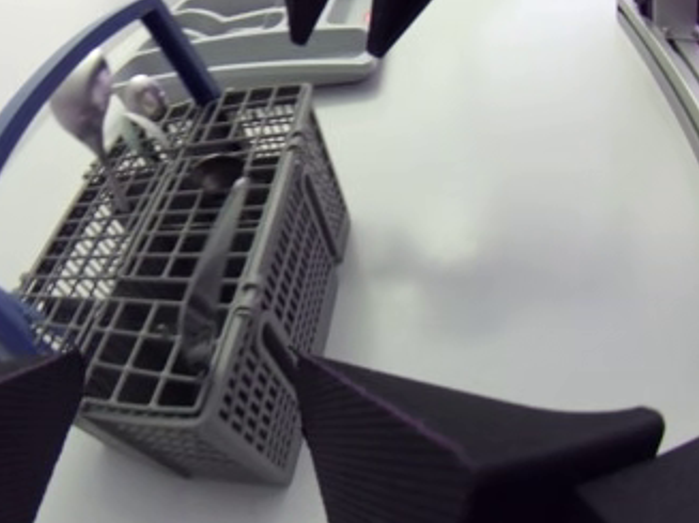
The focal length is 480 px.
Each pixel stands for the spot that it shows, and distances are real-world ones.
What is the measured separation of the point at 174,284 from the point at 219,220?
3.8cm

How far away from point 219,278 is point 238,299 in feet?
0.048

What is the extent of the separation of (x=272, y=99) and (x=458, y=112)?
21.0 cm

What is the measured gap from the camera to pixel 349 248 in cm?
35.9

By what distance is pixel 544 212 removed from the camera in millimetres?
339

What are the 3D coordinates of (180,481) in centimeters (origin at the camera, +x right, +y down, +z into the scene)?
(-9.7, 13.9, 26.7)

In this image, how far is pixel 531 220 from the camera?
1.107ft

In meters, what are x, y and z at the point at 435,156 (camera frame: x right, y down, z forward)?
(0.075, -0.086, 0.399)

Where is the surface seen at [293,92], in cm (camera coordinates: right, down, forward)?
(-3.1, -10.5, 28.9)

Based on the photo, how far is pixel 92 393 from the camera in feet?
0.578

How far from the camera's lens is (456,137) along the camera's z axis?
0.408m

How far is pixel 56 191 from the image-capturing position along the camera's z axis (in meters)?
0.516

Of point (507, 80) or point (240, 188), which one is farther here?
point (507, 80)

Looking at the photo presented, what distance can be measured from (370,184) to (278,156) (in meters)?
0.154

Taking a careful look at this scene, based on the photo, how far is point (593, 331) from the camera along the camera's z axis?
27.5 centimetres

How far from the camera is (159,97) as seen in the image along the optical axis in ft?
0.991

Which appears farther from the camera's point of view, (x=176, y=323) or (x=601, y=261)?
(x=601, y=261)

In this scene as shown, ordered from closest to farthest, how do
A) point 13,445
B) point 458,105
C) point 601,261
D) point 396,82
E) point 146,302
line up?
point 13,445
point 146,302
point 601,261
point 458,105
point 396,82

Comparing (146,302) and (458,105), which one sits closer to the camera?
(146,302)

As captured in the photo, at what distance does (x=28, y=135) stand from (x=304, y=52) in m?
0.495

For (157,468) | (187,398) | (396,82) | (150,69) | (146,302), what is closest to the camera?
(187,398)

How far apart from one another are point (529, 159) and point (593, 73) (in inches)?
6.08

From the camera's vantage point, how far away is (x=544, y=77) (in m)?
0.435
